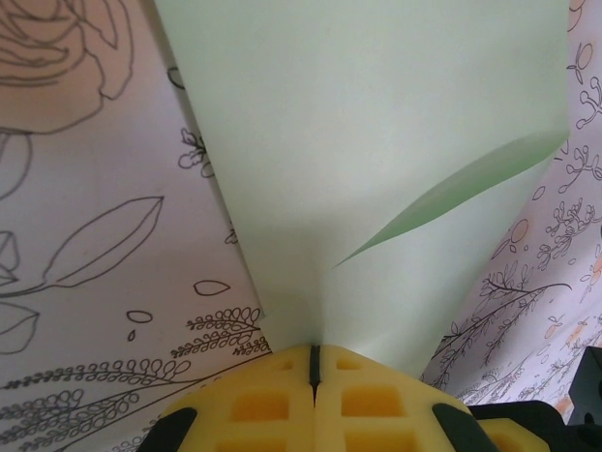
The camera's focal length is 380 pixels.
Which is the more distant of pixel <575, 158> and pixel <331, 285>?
pixel <575, 158>
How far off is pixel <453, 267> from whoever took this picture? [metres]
0.112
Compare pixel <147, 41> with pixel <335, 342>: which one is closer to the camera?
pixel <147, 41>
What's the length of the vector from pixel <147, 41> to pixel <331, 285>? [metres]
0.060
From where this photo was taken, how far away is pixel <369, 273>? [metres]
0.093
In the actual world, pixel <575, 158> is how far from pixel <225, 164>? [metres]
0.125
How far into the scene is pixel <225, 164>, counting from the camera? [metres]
0.063
